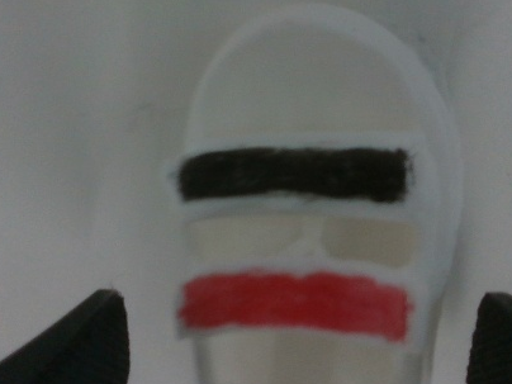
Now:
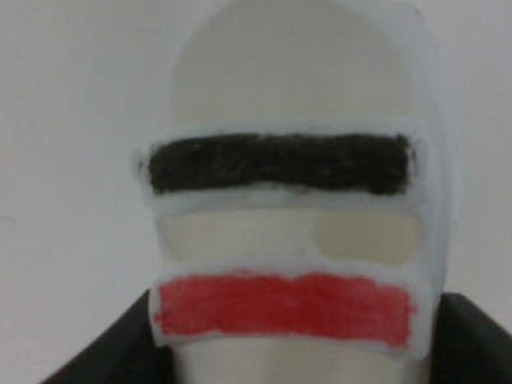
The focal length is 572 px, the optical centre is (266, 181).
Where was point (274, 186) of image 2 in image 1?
moved
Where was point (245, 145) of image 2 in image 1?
moved
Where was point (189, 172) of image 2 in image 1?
moved
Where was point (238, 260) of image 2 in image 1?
moved
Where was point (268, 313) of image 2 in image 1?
moved
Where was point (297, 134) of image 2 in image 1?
moved
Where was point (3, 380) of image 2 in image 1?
out of view
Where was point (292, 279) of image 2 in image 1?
moved
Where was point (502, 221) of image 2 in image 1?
out of view
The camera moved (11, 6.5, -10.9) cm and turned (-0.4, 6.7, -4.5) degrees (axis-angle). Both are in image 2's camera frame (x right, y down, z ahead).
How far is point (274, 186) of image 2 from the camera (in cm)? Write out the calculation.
In image 1: it moved, so can't triangulate
Depth by eye ≈ 9.5 cm
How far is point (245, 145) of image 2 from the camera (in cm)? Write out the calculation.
In image 1: it moved, so can't triangulate
Depth by eye ≈ 9.7 cm
